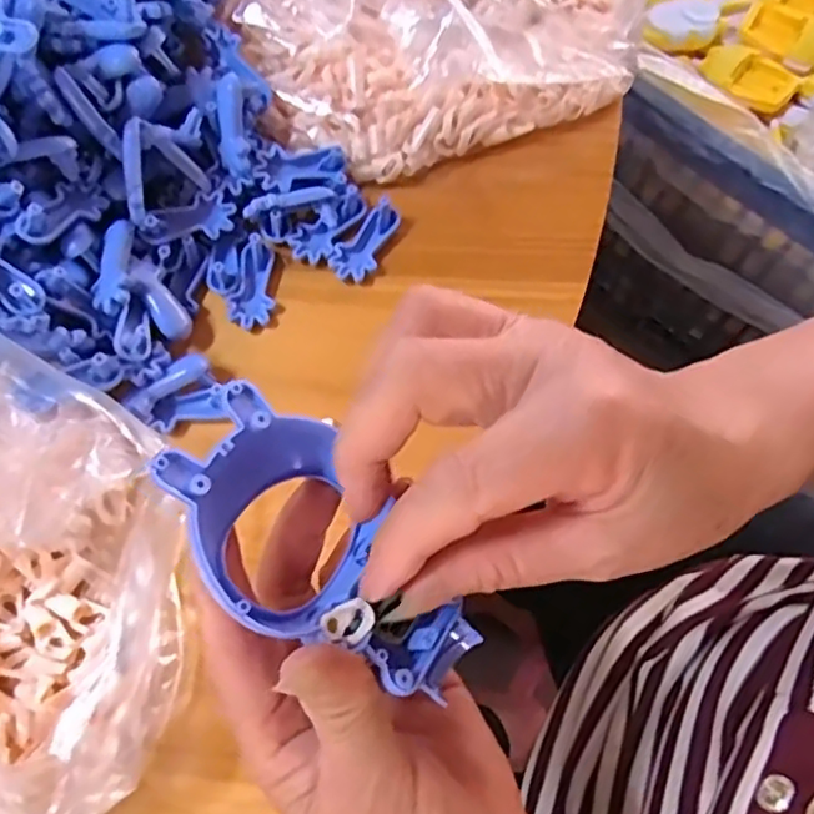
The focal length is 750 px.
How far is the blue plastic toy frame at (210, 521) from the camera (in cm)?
20.8
